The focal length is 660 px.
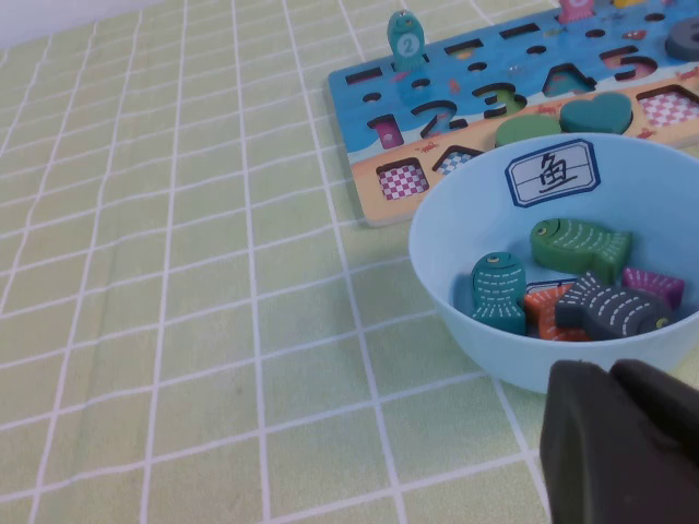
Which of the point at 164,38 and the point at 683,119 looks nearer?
the point at 683,119

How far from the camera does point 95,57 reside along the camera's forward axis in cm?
60.8

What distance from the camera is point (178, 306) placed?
32.5 cm

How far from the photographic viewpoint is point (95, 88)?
55.0 cm

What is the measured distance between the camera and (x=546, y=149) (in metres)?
0.29

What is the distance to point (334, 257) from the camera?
33.2 cm

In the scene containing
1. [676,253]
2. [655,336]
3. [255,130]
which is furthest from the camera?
[255,130]

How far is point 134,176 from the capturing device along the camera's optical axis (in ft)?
1.41

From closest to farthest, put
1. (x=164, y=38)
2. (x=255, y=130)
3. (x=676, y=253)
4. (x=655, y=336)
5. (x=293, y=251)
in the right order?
(x=655, y=336) → (x=676, y=253) → (x=293, y=251) → (x=255, y=130) → (x=164, y=38)

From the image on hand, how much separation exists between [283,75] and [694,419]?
45.2cm

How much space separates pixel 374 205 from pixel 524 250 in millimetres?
87

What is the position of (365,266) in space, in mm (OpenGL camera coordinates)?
(11, 2, -323)

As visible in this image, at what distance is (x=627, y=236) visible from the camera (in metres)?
0.28

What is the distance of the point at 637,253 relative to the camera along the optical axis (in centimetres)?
28.2

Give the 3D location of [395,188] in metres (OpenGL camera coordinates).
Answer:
(0.029, 0.045, -0.363)

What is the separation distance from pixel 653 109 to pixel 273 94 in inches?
9.83

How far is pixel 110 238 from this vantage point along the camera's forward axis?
380 mm

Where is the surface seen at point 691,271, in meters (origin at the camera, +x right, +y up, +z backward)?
(0.135, 0.000, -0.258)

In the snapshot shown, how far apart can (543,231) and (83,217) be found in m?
0.27

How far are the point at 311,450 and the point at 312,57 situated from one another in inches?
14.04

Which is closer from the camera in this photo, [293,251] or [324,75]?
[293,251]

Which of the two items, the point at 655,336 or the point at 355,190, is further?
the point at 355,190

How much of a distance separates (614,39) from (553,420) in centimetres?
39.3
